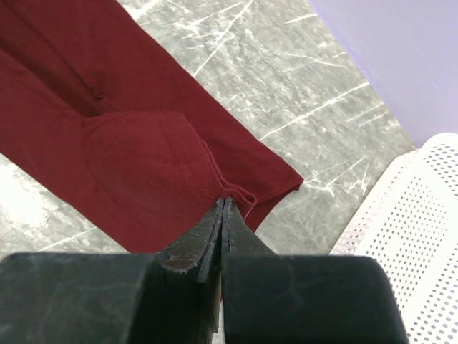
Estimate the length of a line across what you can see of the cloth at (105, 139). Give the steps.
Physical span ≈ 22.9 cm
Edges: (55, 193), (177, 64)
Span in pixels = √((177 − 55)² + (193 − 64)²) = 178 px
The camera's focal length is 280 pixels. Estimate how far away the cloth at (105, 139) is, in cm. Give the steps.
Distance = focal length × physical span / span in pixels = 280 × 22.9 / 178 = 36.0 cm
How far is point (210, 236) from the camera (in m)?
0.094
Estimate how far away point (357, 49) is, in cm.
47.5
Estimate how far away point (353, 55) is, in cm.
48.7
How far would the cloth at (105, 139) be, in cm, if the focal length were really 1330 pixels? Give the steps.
Distance = focal length × physical span / span in pixels = 1330 × 22.9 / 178 = 171.1 cm
